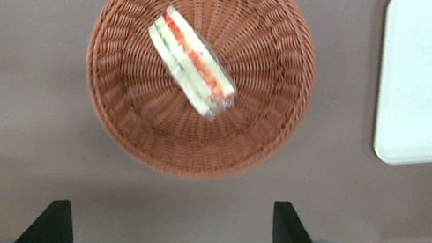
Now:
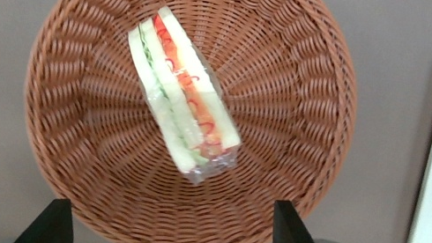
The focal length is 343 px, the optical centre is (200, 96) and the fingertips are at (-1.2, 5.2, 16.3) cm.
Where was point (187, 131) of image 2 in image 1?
[200, 89]
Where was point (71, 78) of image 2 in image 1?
[114, 67]
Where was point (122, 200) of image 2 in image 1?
[165, 143]
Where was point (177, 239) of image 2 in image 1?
[207, 163]
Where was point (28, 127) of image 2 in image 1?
[94, 104]
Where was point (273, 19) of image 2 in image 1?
out of view
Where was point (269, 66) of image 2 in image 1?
[250, 33]
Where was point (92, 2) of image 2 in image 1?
[120, 12]
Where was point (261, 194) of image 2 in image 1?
[259, 123]
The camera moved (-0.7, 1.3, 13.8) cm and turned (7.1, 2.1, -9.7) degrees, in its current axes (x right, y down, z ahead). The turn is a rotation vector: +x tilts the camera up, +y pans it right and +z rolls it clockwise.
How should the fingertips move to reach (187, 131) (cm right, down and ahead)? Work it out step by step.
In image 1: (200, 89)
Lens distortion: small
With the camera's turn undone = (200, 89) rotated by (-7.1, -2.1, 9.7) degrees = (185, 130)
Shift in x = 185 - 187 = -2 px, too small to triangulate
Depth by eye ~ 23.4 cm
Right of the camera = (x - centre x) * depth / focal length = (187 - 200) * 23.4 / 343 = -0.9 cm
Down from the camera = (y - centre y) * depth / focal length = (131 - 96) * 23.4 / 343 = 2.4 cm
From the fingertips = (right, down, depth) - fingertips = (-0.9, 2.4, 23.4) - (-1.2, 5.2, 16.3) = (0.3, -2.8, 7.1) cm
Would the fingertips close on that exact spot? no
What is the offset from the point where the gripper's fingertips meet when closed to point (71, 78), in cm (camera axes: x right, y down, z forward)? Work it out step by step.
In image 1: (114, 67)
Lens distortion: small
With the camera's turn undone = (114, 67) rotated by (-7.1, -2.1, 9.7) degrees = (104, 94)
Shift in x = 104 - 71 = 33 px
Pixels from centre = 104 - 200 = -96 px
Depth = (focal length * move right - pixels from centre * move ahead) / shift = (343 * (-0.7) - (-96) * 13.8) / 33 = (-240.1 - (-1324.8)) / 33 = 1084.7 / 33 = 32.9 cm
Right of the camera = (x - centre x) * depth / focal length = (71 - 200) * 32.9 / 343 = -12.4 cm
Down from the camera = (y - centre y) * depth / focal length = (78 - 96) * 32.9 / 343 = -1.7 cm
From the fingertips = (right, down, depth) - fingertips = (-12.4, -1.7, 32.9) - (-1.2, 5.2, 16.3) = (-11.2, -6.9, 16.6) cm
Would the fingertips close on that exact spot? no
